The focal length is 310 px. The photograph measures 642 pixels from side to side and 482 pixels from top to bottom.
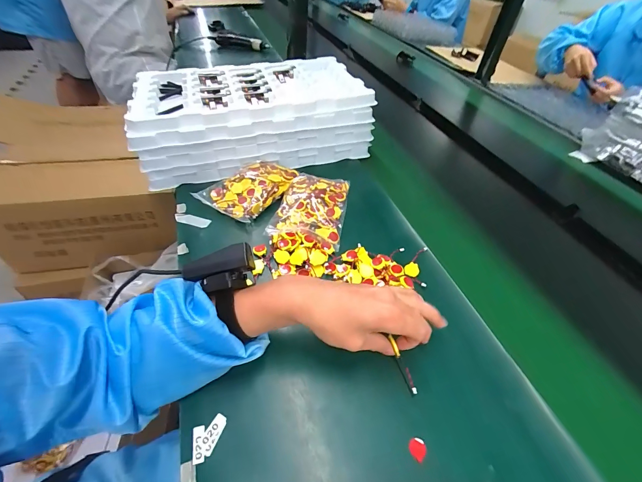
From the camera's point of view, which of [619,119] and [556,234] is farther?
[619,119]

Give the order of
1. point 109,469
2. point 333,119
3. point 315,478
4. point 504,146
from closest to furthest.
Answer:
1. point 315,478
2. point 109,469
3. point 333,119
4. point 504,146

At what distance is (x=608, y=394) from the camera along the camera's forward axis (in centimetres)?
49.6

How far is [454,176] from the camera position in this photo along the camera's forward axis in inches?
35.60

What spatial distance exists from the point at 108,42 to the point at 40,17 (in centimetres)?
43.1

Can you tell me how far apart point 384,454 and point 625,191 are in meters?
0.818

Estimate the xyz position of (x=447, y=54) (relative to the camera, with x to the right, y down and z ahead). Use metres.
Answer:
(0.513, -0.757, 1.259)

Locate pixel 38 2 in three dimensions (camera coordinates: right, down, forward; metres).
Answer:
(-1.312, -1.105, 1.438)

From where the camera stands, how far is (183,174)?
563mm

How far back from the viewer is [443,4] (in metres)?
1.529

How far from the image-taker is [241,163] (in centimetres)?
58.1

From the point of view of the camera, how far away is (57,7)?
1.460 meters

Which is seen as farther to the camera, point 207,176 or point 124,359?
point 207,176

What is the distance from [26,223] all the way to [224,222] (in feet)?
2.460

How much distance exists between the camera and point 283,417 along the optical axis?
30.6cm

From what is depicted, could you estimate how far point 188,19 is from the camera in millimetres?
1732

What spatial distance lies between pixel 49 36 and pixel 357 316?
6.932 feet

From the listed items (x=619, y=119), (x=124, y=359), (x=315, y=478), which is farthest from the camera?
(x=619, y=119)

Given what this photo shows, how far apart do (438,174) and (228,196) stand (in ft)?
2.168

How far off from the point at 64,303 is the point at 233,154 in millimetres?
353

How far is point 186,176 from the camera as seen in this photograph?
0.569m

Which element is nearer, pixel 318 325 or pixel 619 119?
pixel 318 325

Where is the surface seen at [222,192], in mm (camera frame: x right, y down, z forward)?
(-170, -84, 536)
